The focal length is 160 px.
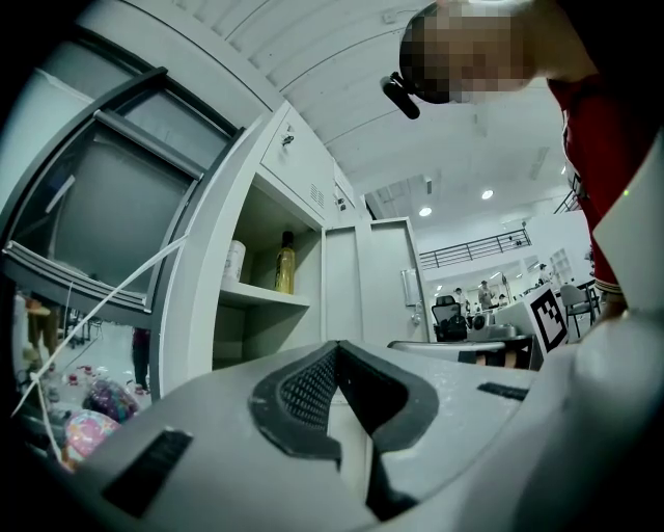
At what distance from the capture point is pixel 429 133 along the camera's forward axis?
1318mm

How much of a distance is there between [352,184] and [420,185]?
3.320 meters

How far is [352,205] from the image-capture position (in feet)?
2.554

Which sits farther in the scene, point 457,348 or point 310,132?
point 310,132

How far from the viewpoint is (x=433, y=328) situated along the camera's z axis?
30.6 centimetres

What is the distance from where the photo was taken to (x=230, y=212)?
217 millimetres

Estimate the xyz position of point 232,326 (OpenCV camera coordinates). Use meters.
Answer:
(-0.388, 0.243, 0.527)

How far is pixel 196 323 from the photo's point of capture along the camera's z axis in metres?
0.147

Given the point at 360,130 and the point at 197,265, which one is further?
the point at 360,130

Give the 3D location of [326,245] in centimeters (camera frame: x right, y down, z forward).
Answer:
(-1.9, -5.6, 46.6)

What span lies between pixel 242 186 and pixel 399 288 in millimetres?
405

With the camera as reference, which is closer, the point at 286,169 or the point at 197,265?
the point at 197,265

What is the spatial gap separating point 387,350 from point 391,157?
223.6 cm

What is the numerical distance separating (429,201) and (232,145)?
17.526 ft

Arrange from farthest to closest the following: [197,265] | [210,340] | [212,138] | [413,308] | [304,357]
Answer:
[212,138], [413,308], [197,265], [210,340], [304,357]

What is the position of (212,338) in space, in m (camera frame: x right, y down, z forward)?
(-0.152, 0.093, 0.158)

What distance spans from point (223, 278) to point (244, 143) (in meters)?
0.524

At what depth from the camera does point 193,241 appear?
29.8 cm

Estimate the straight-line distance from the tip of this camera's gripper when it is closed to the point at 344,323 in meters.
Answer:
0.274

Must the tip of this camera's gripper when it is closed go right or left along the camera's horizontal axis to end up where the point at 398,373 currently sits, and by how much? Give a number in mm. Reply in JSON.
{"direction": "right", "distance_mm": 22}

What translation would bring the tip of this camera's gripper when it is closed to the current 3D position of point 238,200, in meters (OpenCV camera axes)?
(-0.169, -0.163, 0.122)

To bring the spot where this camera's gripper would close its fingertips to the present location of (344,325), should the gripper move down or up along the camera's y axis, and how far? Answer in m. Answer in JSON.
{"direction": "down", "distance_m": 0.096}

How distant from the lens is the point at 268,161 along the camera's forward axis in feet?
1.009

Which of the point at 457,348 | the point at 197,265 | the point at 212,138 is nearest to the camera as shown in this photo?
the point at 457,348

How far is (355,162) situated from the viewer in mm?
1775

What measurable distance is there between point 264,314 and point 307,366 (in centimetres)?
51.9

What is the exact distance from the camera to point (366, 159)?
1.733m
